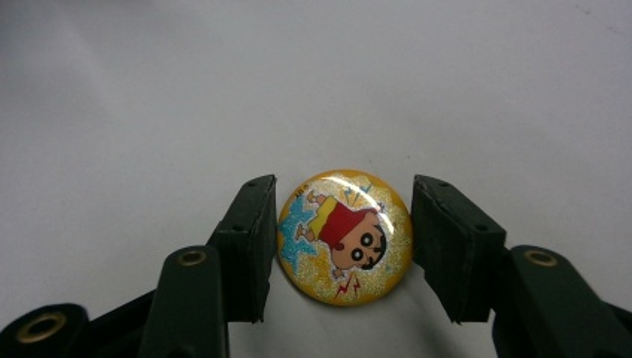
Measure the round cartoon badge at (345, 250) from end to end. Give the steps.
Real size ≈ 3.8 cm
Opposite edges: (345, 170), (345, 305)
Apparent size = 305 − 170 = 135 px
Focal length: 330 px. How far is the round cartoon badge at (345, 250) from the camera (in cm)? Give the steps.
Distance = focal length × real size / apparent size = 330 × 3.8 / 135 = 9.3 cm
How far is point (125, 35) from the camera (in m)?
0.174
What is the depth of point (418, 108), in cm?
14.3
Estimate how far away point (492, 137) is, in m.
0.134
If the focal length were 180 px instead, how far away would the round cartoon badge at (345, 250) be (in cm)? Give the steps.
Distance = focal length × real size / apparent size = 180 × 3.8 / 135 = 5.1 cm
